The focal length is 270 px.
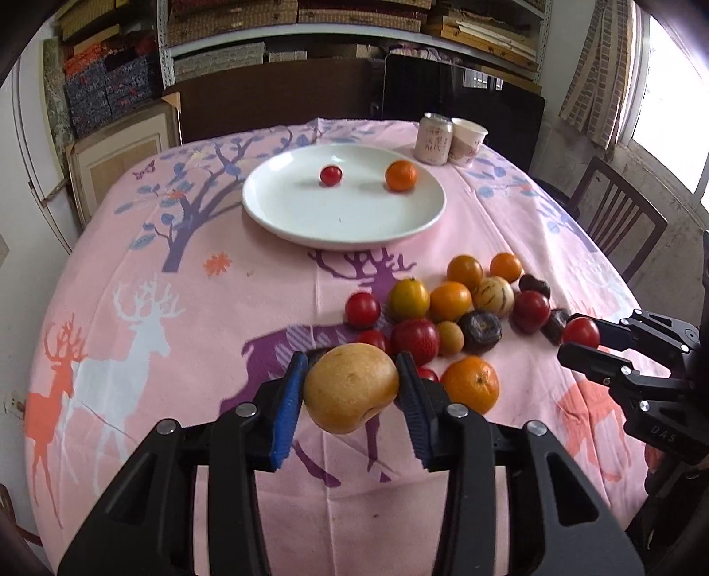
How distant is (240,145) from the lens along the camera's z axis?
0.46m

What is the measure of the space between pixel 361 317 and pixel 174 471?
0.18 metres

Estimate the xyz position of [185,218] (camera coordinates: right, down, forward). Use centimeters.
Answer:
(-22.5, -10.1, 31.4)

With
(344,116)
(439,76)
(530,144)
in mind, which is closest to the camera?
(344,116)

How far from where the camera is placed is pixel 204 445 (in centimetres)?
6.3

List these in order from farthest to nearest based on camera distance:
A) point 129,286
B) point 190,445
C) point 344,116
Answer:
point 344,116 > point 129,286 > point 190,445

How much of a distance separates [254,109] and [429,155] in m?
0.87

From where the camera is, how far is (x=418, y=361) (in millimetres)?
193

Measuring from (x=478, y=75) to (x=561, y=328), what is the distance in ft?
9.34

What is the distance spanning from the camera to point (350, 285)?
25.6 cm

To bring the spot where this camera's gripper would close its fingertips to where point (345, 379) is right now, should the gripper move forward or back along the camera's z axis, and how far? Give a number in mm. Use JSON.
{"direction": "back", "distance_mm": 33}

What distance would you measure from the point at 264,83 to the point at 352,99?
0.38 metres

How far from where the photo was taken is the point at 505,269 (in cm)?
25.8

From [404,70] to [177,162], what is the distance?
2450 mm

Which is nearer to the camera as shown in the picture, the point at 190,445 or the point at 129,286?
the point at 190,445

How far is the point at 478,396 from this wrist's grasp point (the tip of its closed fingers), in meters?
0.10

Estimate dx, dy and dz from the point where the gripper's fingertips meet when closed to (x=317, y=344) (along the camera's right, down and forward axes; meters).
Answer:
(-0.027, 0.008, 0.088)

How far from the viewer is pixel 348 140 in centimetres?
48.5

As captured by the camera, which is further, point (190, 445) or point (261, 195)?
point (261, 195)

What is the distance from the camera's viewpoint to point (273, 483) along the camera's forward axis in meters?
0.15

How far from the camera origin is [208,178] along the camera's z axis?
378mm

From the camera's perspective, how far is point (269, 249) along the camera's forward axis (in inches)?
11.06

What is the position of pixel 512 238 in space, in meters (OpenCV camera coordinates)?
(0.224, -0.075, 0.327)

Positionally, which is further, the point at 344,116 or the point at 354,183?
the point at 344,116

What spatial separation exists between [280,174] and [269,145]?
0.527 feet

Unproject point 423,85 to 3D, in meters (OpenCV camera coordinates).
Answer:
(0.676, -1.919, 1.937)

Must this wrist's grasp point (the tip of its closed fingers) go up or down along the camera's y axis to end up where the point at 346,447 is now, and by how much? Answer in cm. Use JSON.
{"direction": "down", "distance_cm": 7.4}
